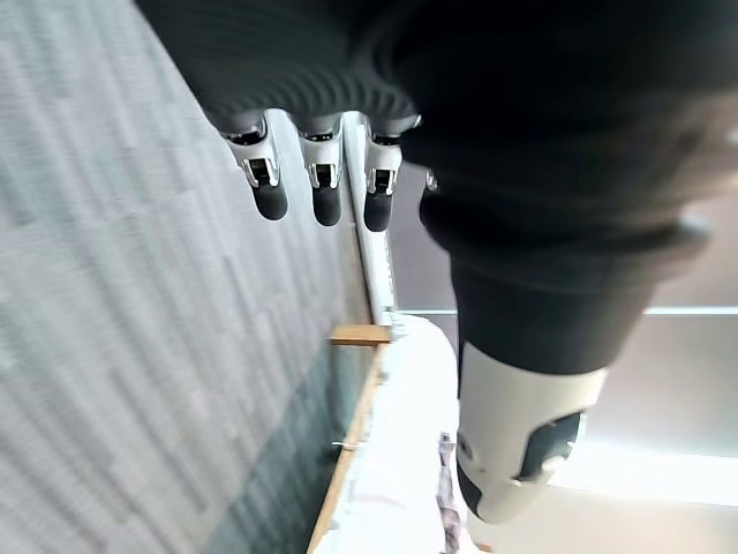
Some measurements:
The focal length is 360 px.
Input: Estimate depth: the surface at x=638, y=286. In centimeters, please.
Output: 6.8 cm.
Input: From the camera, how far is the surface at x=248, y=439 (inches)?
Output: 42.8 in.
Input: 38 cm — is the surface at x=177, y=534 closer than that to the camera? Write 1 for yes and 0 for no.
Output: 0
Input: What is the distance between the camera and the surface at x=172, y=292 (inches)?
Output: 32.0 in.
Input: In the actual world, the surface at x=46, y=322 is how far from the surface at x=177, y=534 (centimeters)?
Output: 57.3 cm.
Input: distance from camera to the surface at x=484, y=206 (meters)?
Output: 0.068 m.
